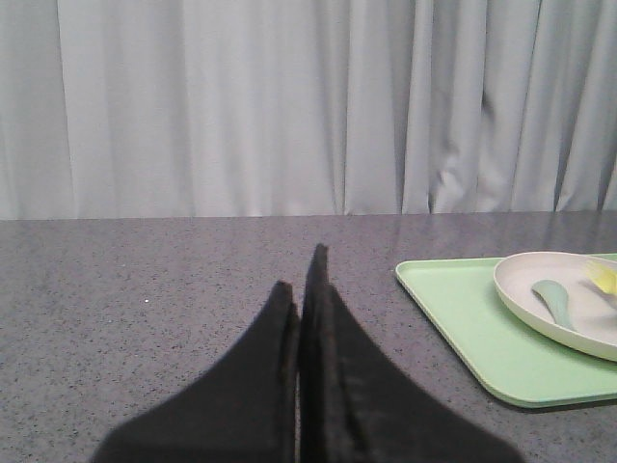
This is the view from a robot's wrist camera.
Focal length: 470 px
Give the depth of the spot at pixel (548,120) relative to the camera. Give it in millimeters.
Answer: That's 874 millimeters.
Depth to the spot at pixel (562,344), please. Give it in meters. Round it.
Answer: That's 0.47 meters.
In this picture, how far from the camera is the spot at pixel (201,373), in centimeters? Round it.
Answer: Maybe 42 centimeters.
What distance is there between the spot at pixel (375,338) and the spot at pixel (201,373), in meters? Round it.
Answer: That's roughly 0.17 meters.
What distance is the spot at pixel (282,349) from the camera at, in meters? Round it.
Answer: That's 0.09 meters.
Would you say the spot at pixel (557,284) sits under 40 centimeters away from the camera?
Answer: nope
